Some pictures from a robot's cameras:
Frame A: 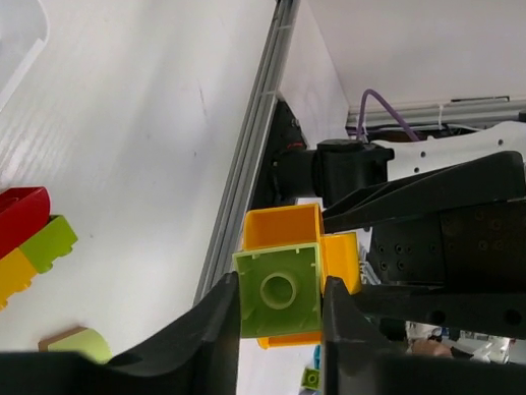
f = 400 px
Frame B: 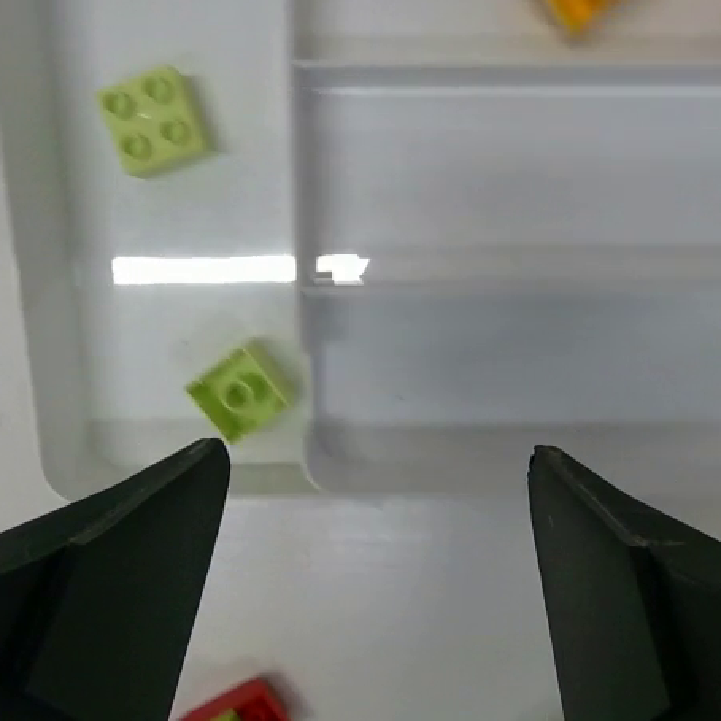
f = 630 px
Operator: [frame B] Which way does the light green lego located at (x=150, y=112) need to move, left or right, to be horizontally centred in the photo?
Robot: right
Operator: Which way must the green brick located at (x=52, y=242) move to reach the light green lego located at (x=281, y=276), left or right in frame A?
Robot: right
